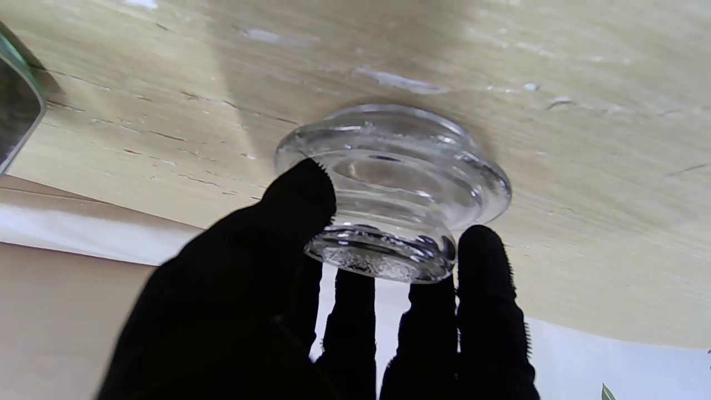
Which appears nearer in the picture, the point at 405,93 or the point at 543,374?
the point at 405,93

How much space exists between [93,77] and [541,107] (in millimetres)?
182

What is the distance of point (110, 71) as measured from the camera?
0.128 m

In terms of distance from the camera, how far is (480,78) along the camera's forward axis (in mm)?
91

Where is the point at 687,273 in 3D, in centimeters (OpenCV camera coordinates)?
(22.3, 4.4, 19.2)

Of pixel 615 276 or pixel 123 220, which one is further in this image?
pixel 123 220

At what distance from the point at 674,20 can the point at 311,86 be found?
9.6cm

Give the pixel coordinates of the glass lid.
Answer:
[392,189]

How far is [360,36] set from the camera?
87 mm

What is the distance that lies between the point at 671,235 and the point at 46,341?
0.580 metres

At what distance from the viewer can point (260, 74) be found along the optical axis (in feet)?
0.363

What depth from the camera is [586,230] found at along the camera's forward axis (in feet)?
0.538

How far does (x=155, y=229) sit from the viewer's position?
428 mm

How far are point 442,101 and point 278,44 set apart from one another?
2.24 inches

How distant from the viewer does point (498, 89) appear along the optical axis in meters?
0.093

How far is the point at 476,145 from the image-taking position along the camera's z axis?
0.105 metres

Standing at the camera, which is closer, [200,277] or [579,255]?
[200,277]

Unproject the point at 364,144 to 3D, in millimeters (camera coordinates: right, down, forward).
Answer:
(7, -21, 102)
